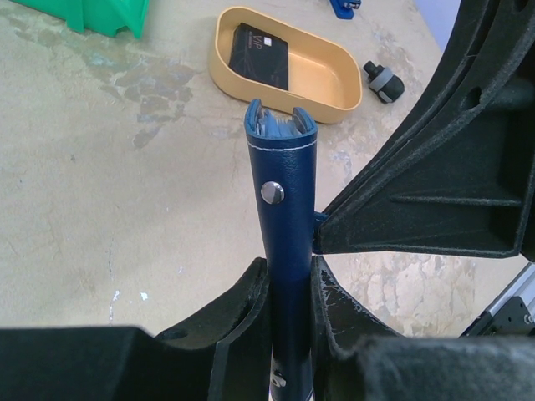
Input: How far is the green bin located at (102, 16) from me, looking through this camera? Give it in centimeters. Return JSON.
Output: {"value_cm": 33.5}
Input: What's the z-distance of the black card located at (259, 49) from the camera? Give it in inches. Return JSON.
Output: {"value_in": 16.5}
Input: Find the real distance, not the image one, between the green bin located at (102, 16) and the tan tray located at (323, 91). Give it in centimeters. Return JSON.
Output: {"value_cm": 26.0}
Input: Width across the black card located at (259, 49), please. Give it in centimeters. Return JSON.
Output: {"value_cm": 6.5}
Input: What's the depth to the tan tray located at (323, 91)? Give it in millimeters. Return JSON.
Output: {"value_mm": 481}
